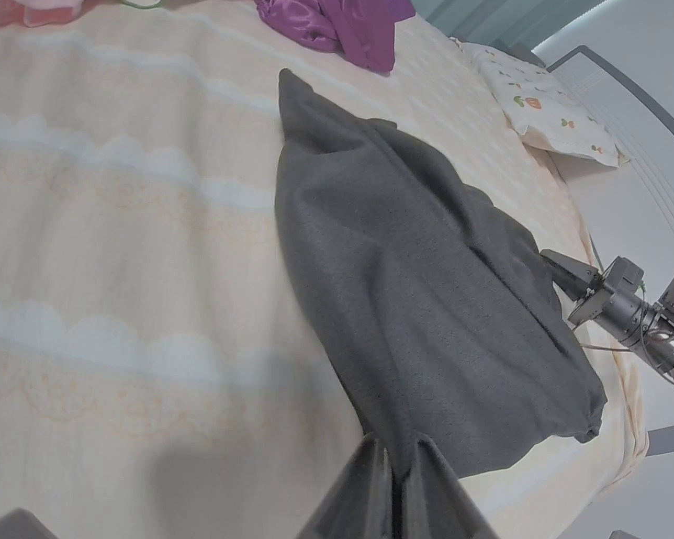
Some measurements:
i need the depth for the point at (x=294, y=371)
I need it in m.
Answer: 0.103 m.
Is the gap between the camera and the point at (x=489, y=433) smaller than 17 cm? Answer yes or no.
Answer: Yes.
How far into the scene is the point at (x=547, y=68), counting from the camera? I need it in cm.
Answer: 83.0 cm.
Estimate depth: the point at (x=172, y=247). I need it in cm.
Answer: 10.2 cm.
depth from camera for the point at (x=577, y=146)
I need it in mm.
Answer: 519 mm.
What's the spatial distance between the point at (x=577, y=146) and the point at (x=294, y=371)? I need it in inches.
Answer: 33.8 in.
